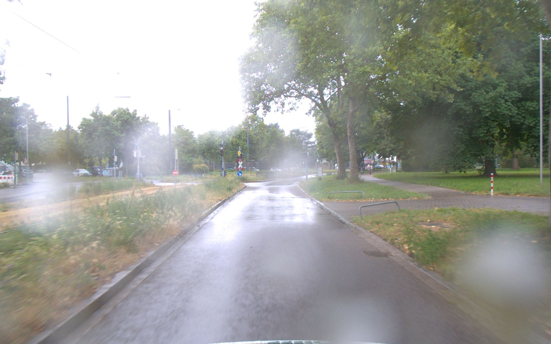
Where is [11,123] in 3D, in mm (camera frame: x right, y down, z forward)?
(-21949, -3525, 37918)

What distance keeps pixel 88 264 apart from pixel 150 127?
69397 mm

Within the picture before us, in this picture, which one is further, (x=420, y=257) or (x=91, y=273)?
(x=420, y=257)

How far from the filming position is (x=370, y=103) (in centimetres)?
3582

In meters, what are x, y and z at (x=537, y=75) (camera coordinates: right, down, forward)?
(19.61, -6.85, 35.34)

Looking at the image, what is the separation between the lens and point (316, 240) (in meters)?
9.97

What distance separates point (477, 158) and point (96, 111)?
49833 mm

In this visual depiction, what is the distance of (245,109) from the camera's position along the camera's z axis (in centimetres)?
3789

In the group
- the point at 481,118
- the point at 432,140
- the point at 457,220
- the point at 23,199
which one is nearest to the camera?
the point at 457,220

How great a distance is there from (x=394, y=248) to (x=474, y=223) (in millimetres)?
2877

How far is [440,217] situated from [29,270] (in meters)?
10.5

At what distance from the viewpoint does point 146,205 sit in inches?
416

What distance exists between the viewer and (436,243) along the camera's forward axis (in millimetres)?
7526

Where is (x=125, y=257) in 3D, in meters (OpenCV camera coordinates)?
(-2.29, 1.25, 6.88)

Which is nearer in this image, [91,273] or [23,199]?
[91,273]

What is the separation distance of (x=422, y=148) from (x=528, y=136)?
8577mm

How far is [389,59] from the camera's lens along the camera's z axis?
13.5 meters

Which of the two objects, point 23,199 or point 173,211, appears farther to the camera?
point 23,199

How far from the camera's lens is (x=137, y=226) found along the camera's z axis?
8315 mm

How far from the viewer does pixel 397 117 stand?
132ft

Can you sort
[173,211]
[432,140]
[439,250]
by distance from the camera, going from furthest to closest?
[432,140], [173,211], [439,250]

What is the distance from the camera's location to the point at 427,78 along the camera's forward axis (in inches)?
990

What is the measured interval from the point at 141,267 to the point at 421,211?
1020 centimetres
